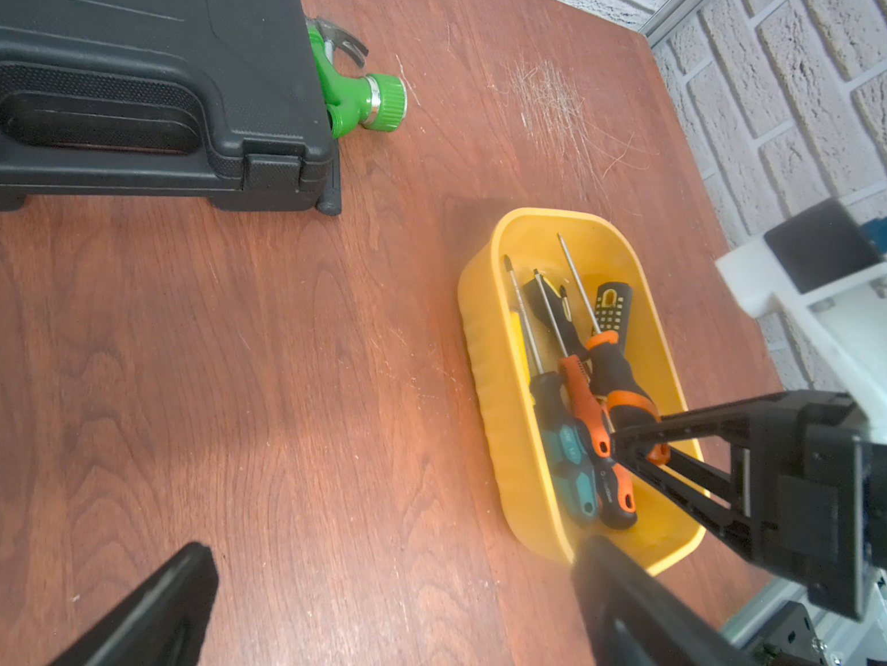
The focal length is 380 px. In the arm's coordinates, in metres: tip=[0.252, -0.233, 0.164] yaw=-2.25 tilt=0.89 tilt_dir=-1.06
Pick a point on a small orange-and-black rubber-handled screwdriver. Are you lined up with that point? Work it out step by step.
Small orange-and-black rubber-handled screwdriver: at (611, 500)
Spot straight below the gripper: (289, 508)
Offset right in the image ≈ 0.240 m
Offset up in the image ≈ -0.001 m
Image right, in the arm's axes = (cos(yaw), sin(yaw)) = (cos(-2.25), sin(-2.25)) = (-0.628, -0.778)
Image up, in the arm's axes = (-sin(yaw), cos(yaw)) = (0.778, -0.628)
Move = offset right × image right + offset up × image up = 0.240 × (-0.628, -0.778) + (-0.001) × (0.778, -0.628) = (-0.151, -0.186) m
New position = tip + move = (0.252, -0.233) + (-0.151, -0.186) = (0.101, -0.419) m
Distance to move = √((-0.151)² + (-0.186)²) = 0.240 m
Lined up (within 0.02 m)? 0.240 ≥ 0.02, so no
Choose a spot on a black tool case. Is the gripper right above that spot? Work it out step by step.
Black tool case: at (32, 86)
Spot straight below the gripper: (289, 508)
Offset right in the image ≈ -0.147 m
Offset up in the image ≈ 0.184 m
Image right, in the arm's axes = (cos(yaw), sin(yaw)) = (cos(-2.25), sin(-2.25)) = (-0.628, -0.778)
Image up, in the arm's axes = (-sin(yaw), cos(yaw)) = (0.778, -0.628)
Move = offset right × image right + offset up × image up = -0.147 × (-0.628, -0.778) + 0.184 × (0.778, -0.628) = (0.235, -0.001) m
New position = tip + move = (0.252, -0.233) + (0.235, -0.001) = (0.487, -0.234) m
Distance to move = √(0.235² + (-0.001)²) = 0.235 m
Lined up (within 0.02 m)? 0.235 ≥ 0.02, so no
